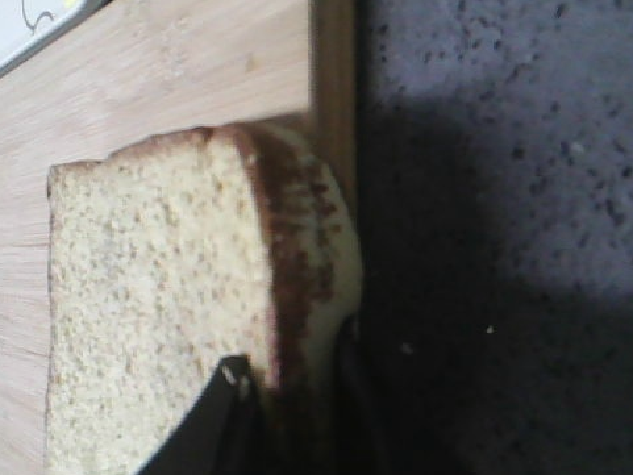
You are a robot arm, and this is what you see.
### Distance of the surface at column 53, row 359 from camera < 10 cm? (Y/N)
N

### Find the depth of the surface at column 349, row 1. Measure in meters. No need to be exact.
0.16 m

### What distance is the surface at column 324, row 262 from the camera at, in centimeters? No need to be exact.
11 cm

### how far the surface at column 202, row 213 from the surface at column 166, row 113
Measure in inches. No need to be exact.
3 in

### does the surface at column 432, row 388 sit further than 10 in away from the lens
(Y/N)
N

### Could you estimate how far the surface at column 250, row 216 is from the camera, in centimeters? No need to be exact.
11 cm

